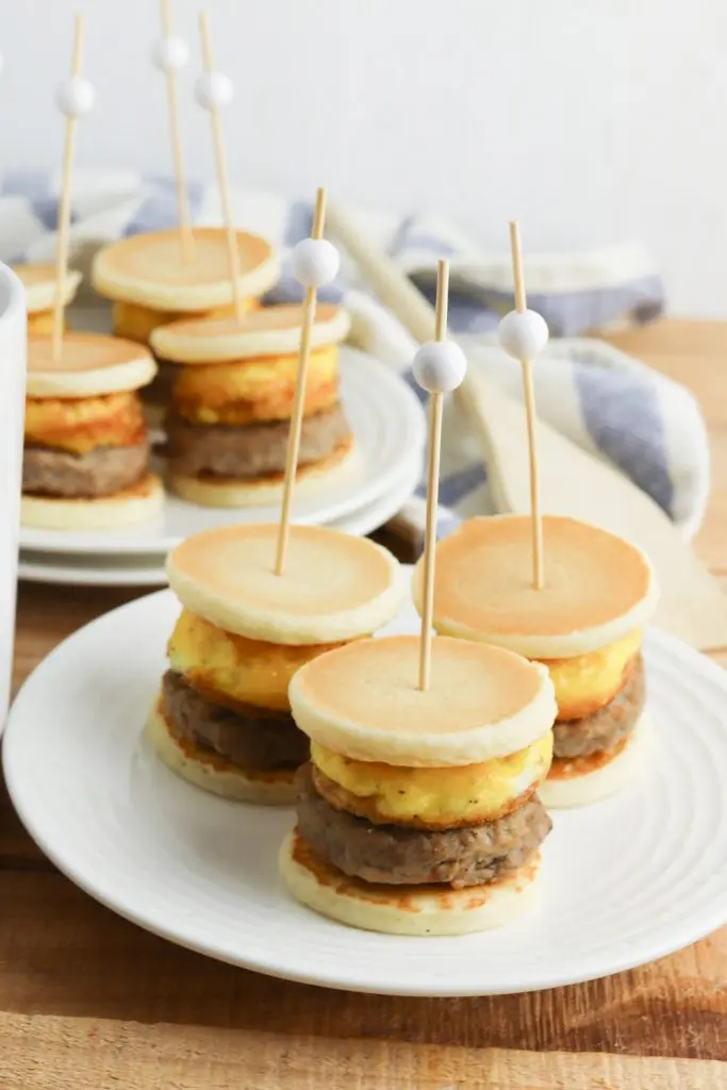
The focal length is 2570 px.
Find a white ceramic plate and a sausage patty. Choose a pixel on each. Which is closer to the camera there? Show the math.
White ceramic plate: at (333, 500), depth ~ 76.5 cm
Sausage patty: at (418, 844), depth ~ 55.5 cm
Comparison: 55.5 < 76.5
Closer to the camera: sausage patty
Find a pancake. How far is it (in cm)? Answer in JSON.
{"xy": [420, 721], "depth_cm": 54.9}
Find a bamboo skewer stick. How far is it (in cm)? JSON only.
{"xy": [298, 397], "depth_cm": 61.7}
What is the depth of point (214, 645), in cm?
61.3
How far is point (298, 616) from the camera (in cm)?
59.8
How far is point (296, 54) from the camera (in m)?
1.067
